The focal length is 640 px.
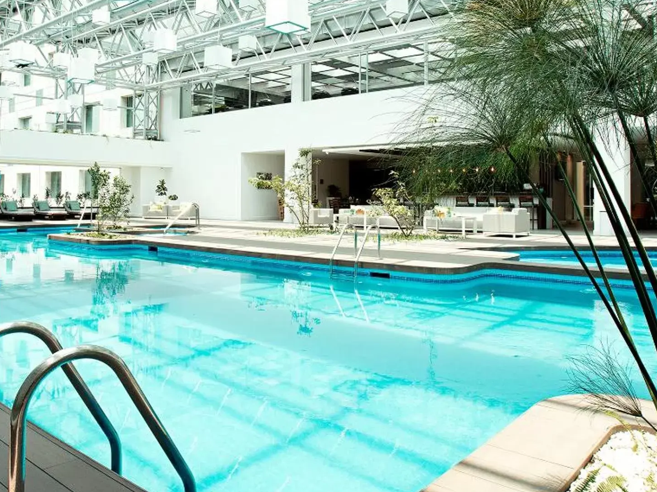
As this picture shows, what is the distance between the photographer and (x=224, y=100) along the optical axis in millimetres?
21987

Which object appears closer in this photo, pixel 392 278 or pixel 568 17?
pixel 568 17

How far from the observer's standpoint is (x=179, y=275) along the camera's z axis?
1026cm

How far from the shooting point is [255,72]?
2101 centimetres

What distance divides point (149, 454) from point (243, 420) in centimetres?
68

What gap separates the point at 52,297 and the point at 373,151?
44.1 ft

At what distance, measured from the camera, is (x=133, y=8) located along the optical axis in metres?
15.7

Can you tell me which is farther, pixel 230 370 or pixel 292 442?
pixel 230 370

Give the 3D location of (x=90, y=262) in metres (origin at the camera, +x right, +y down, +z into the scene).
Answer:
(-4.33, 0.28, 11.57)

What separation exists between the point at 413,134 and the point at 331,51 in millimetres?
15947

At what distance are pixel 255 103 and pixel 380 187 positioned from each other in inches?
218

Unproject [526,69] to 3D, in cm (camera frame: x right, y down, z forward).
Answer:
(51, -45, 162)

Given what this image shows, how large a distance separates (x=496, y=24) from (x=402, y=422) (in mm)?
2983

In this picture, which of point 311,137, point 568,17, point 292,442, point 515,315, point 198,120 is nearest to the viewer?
point 568,17

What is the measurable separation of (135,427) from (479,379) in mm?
2530

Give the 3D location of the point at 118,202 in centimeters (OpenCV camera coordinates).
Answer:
(-480, -102, 1437)

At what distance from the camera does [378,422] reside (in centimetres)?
414

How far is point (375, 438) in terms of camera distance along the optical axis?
3.92 metres

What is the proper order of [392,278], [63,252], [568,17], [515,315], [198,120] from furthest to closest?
[198,120]
[63,252]
[392,278]
[515,315]
[568,17]

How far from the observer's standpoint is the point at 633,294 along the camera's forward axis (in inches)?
333

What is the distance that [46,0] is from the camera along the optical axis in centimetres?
1552

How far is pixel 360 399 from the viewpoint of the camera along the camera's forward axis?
4.57 meters

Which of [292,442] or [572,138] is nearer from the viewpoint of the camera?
[572,138]
